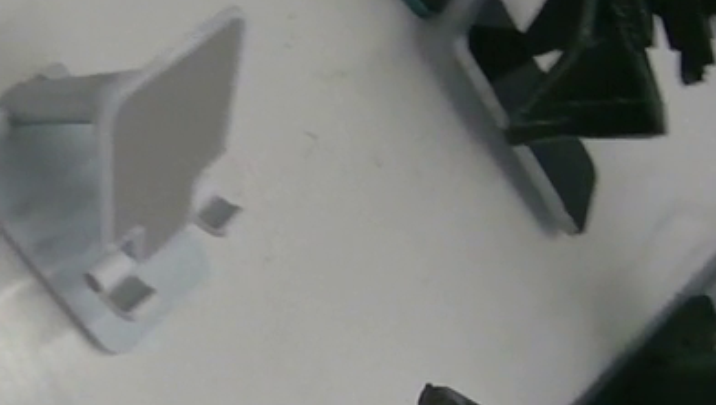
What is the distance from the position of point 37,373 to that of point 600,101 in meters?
0.30

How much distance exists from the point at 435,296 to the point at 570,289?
116 millimetres

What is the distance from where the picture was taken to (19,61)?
0.31 metres

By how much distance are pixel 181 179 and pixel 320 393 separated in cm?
15.0

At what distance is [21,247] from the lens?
0.955ft

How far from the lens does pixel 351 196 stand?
0.41 m

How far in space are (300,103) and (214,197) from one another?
11.1 cm

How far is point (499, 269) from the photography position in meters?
0.47

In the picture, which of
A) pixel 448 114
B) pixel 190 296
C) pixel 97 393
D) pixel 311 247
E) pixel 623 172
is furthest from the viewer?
pixel 623 172

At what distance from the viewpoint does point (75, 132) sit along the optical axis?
317mm

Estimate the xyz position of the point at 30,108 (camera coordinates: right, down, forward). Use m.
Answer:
(-0.118, -0.035, 0.275)

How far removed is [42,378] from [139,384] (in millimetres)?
42

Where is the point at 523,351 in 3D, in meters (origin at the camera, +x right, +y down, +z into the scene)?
(0.092, 0.086, 0.471)

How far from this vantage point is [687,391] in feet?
1.67

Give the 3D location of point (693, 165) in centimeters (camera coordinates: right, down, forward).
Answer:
(23.7, -2.4, 63.5)

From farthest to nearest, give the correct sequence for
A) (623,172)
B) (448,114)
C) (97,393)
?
(623,172) > (448,114) > (97,393)

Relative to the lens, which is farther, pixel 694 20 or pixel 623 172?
pixel 623 172

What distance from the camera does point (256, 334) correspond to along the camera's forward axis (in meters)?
0.35

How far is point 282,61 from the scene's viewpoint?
1.315 ft

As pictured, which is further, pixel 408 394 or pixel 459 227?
pixel 459 227

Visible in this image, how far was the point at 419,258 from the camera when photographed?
0.43 meters

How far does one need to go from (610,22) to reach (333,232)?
15.7cm
